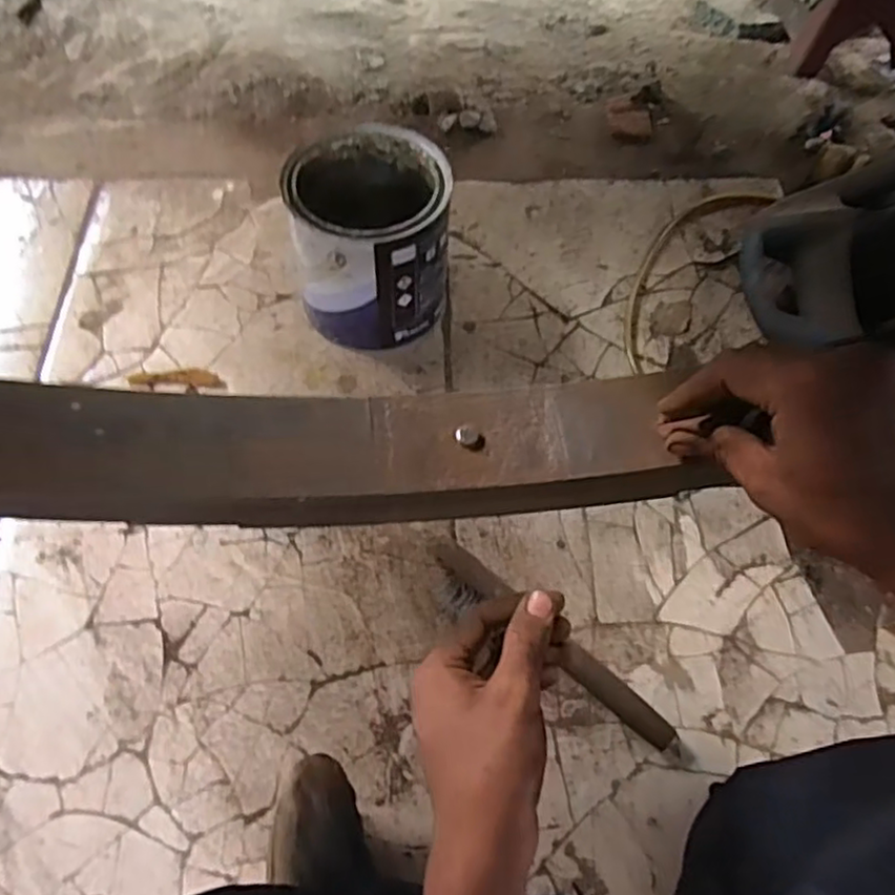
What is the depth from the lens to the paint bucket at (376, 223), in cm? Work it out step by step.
Opposite edges: (370, 122), (370, 350)
True span across the view ≈ 22.3 cm
Apparent span = 350 − 122 = 228 px
Focal length ≈ 720 px
Depth = focal length × true span ÷ apparent span = 720 × 22.3 ÷ 228 = 70.4 cm
